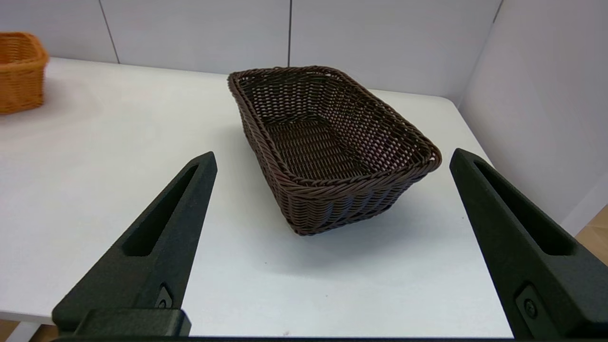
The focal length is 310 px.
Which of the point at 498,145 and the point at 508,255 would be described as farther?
the point at 498,145

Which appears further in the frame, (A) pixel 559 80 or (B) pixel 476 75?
(B) pixel 476 75

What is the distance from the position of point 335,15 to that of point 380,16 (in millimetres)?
84

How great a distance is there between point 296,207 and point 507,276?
0.227m

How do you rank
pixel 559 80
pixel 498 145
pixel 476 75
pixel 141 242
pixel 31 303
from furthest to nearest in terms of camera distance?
pixel 476 75 → pixel 498 145 → pixel 559 80 → pixel 31 303 → pixel 141 242

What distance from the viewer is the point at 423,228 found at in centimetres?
36.2

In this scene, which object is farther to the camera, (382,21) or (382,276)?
(382,21)

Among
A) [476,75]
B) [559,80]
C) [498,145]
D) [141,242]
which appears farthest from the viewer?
[476,75]

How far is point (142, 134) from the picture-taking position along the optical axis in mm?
477

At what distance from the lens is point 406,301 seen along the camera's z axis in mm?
288

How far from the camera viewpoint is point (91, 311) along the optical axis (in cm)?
6.1

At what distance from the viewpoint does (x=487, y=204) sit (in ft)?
0.318

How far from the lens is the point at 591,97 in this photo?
1.166 ft

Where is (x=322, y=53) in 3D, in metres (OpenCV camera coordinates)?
(0.036, -0.243, 0.625)

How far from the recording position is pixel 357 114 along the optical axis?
44.6 centimetres

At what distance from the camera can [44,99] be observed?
0.541 metres

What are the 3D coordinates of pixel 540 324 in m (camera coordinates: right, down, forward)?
(0.057, 0.037, 0.074)

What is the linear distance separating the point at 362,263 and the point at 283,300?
9.1 cm

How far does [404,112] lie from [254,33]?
0.335m

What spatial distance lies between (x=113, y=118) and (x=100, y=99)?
8.2cm

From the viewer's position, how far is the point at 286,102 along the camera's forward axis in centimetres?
50.2

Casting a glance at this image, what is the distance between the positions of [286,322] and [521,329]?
218 millimetres

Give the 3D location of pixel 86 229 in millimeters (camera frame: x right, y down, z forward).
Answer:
(-236, 61, 330)
